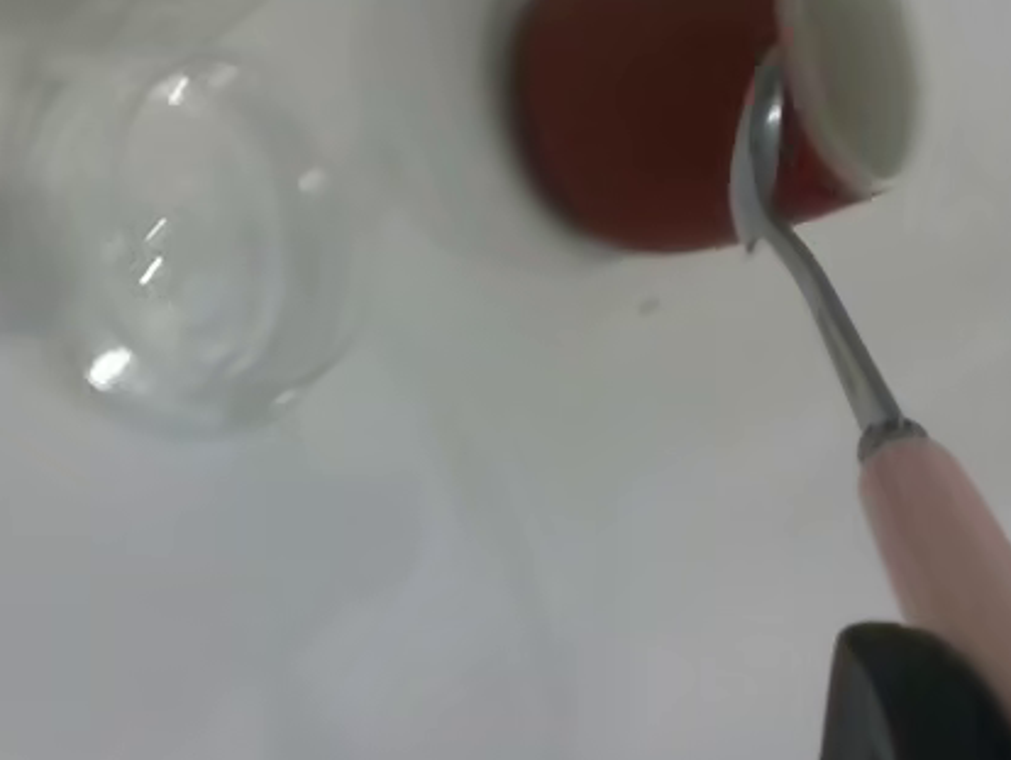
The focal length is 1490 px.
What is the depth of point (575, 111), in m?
0.408
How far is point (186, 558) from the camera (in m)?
0.322
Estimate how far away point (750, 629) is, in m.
0.496
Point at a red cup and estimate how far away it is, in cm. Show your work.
Pixel: (643, 37)
Edges: (518, 134), (906, 24)
Size in pixels = √((906 − 518)² + (134 − 24)²) = 403 px
Actual size ≈ 11.0 cm
Depth = focal length × actual size / size in pixels = 1490 × 11.0 / 403 = 40.7 cm
